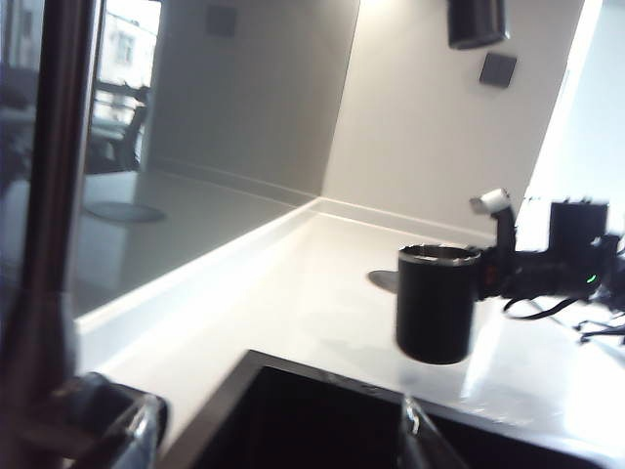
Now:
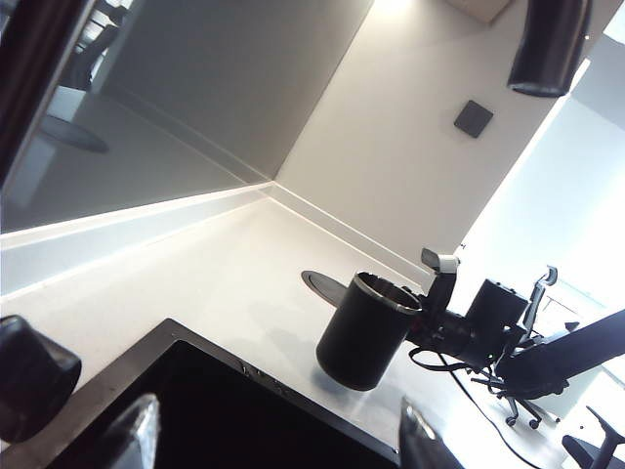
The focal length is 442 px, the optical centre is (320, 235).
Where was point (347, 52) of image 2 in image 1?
[352, 52]
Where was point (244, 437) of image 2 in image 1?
[347, 441]
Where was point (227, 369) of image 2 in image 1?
[313, 383]
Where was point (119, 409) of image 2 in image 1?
[223, 440]
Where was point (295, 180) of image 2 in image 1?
[341, 189]
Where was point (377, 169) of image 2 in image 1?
[416, 152]
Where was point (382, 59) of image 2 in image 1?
[387, 46]
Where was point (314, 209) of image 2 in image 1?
[367, 210]
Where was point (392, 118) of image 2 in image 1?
[415, 99]
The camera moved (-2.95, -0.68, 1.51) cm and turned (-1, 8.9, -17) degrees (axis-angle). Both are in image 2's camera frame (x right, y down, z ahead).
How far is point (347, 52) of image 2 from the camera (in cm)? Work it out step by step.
Match in image 1: (352, 52)
Lens distortion: small
Without the rotation = (352, 52) rotated by (1, -8.9, 17) degrees = (337, 52)
Disparity in x = 337 - 347 = -10 px
Pixels from centre = 337 - 320 = 17 px
Depth = (focal length · move right - pixels from centre · move ahead) / disparity = (442 · (-2.95) - 17 · 1.51) / (-10) = (-1303.9 - 25.67) / (-10) = -1329.57 / (-10) = 133.0 cm
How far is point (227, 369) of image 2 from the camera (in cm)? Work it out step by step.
Match in image 1: (313, 383)
Lens distortion: small
Without the rotation = (313, 383) rotated by (1, -8.9, 17) degrees = (202, 359)
Disparity in x = 202 - 227 = -25 px
Pixels from centre = 202 - 320 = -118 px
Depth = (focal length · move right - pixels from centre · move ahead) / disparity = (442 · (-2.95) - (-118) · 1.51) / (-25) = (-1303.9 - (-178.18)) / (-25) = -1125.72 / (-25) = 45.0 cm
